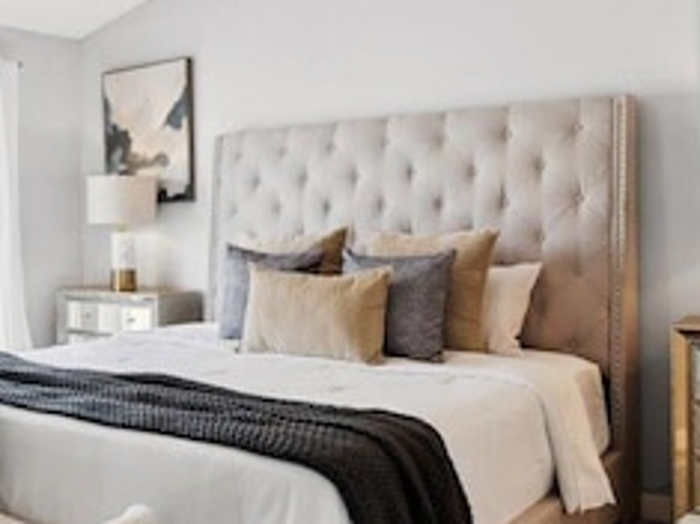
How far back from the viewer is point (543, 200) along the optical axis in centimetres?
390

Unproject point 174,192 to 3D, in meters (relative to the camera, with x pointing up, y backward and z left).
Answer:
(0.41, -5.03, 1.03)

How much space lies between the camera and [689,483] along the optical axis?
3.42 m

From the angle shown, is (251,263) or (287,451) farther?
(251,263)

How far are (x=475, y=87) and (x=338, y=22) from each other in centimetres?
81

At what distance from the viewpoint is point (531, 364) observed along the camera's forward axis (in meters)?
3.34

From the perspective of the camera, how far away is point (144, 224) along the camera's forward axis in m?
5.08

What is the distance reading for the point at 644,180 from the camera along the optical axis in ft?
12.7

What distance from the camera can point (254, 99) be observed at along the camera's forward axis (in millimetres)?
4772

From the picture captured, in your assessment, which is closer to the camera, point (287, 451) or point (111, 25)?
point (287, 451)

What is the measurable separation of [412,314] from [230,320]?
85 cm

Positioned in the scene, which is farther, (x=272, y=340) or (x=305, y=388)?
(x=272, y=340)

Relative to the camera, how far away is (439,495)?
86.4 inches

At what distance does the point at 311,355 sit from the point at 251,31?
2.19 meters

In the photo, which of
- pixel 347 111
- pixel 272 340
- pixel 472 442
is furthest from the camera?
pixel 347 111

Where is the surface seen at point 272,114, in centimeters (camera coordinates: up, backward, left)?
(79, -472, 43)

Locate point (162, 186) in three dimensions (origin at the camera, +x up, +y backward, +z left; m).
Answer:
(0.45, -5.06, 1.11)

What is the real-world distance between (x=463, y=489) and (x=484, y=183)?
195 centimetres

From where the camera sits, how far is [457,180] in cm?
408

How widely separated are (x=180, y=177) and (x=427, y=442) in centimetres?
312

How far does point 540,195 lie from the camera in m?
3.91

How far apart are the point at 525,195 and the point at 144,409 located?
2.19 meters

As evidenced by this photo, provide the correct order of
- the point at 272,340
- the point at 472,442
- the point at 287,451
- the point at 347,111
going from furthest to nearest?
the point at 347,111 → the point at 272,340 → the point at 472,442 → the point at 287,451
